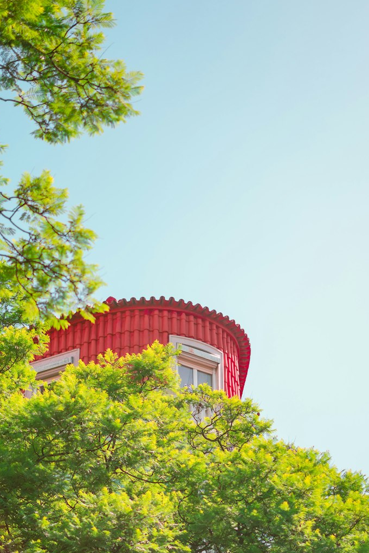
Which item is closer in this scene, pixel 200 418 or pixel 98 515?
pixel 98 515

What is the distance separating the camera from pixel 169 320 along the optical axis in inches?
851

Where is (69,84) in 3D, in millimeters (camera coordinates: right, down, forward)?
(-1381, -2305, 8274)

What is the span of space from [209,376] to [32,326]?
309 inches

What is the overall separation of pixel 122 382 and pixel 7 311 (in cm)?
374

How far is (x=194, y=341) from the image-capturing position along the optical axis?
2134 cm

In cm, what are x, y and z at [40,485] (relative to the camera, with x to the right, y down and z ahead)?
(-223, 323, 1032)

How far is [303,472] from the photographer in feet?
41.5

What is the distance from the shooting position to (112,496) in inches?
385

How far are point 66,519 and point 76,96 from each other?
5.80m

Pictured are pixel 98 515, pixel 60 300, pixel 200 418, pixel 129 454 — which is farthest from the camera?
pixel 200 418

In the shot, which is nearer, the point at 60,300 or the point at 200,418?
the point at 60,300

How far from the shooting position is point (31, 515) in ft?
33.5

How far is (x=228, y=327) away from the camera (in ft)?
74.7

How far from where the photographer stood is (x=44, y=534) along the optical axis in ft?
32.6

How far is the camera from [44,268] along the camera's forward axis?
749cm

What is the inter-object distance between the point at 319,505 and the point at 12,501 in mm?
5123

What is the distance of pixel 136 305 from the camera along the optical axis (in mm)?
21746

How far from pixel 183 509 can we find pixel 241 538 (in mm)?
1270

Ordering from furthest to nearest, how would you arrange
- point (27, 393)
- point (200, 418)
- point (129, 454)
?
point (27, 393)
point (200, 418)
point (129, 454)

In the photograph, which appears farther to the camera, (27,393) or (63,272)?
(27,393)

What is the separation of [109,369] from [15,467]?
413 centimetres

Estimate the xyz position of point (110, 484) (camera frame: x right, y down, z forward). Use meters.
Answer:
(-1.24, 3.49, 11.21)
